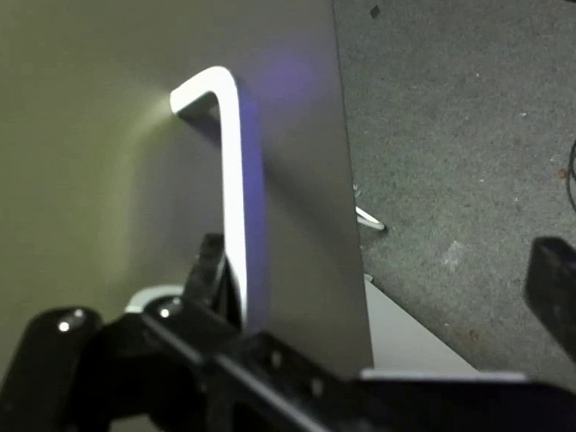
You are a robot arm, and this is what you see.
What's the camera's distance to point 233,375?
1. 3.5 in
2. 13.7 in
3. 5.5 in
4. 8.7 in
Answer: 1. 3.5 in
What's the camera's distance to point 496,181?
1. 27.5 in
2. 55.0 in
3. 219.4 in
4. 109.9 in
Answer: 2. 55.0 in
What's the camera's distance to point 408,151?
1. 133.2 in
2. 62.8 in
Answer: 2. 62.8 in
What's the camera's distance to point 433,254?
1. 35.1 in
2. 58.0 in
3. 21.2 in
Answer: 2. 58.0 in
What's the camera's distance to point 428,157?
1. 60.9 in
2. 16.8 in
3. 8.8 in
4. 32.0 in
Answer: 1. 60.9 in
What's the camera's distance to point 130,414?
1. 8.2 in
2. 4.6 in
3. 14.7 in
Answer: 2. 4.6 in
